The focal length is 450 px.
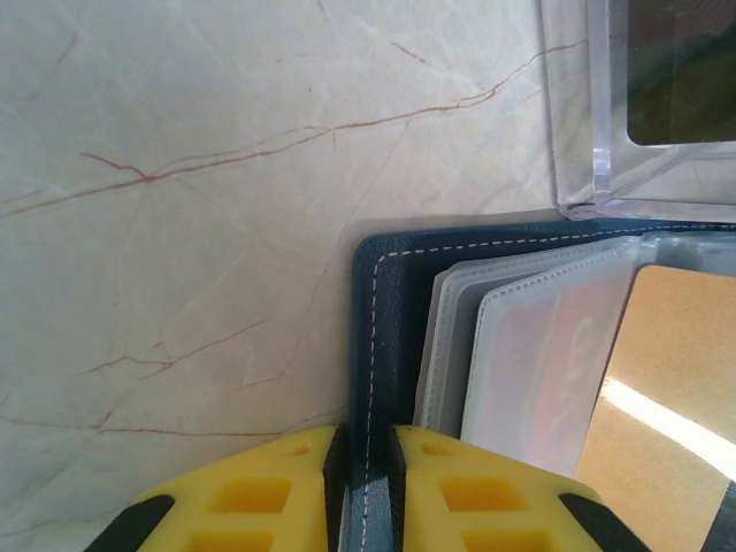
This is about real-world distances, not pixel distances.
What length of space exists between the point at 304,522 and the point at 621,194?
9.6 cm

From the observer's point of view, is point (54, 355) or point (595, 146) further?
point (595, 146)

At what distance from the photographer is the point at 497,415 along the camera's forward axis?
9.6 centimetres

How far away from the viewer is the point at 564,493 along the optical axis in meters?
0.062

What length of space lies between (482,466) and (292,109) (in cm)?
6.2

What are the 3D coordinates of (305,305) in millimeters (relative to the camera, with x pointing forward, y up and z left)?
(79, -5, 10)

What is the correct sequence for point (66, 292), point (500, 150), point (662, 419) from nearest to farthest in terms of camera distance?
point (66, 292), point (500, 150), point (662, 419)

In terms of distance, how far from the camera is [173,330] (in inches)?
2.77

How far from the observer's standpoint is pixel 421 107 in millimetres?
76

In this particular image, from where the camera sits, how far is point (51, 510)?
0.071 metres

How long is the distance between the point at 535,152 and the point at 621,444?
0.262ft

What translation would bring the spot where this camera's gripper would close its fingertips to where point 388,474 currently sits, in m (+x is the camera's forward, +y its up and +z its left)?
(0.004, -0.007, -0.005)

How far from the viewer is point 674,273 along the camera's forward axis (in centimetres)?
10.1

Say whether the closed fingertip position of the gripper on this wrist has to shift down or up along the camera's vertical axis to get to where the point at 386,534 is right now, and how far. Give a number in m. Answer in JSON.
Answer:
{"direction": "down", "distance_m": 0.022}

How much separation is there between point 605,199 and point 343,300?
0.215 ft

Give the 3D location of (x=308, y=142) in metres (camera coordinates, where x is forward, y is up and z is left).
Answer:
(0.070, 0.021, 0.008)

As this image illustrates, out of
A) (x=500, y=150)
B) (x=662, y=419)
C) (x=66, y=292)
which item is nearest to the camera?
(x=66, y=292)

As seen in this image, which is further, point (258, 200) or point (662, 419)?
point (662, 419)

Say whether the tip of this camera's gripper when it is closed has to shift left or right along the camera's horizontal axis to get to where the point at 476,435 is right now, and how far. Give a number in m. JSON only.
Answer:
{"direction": "right", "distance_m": 0.023}

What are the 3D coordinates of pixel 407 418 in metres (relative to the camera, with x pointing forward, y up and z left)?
(0.092, -0.029, -0.009)

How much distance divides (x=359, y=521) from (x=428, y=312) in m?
0.047

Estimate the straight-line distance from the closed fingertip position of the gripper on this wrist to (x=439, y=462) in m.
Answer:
0.025

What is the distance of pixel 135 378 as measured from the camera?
7.0cm

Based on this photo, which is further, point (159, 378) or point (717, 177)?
point (717, 177)

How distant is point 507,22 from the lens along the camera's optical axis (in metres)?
0.078

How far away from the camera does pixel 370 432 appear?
9.0 centimetres
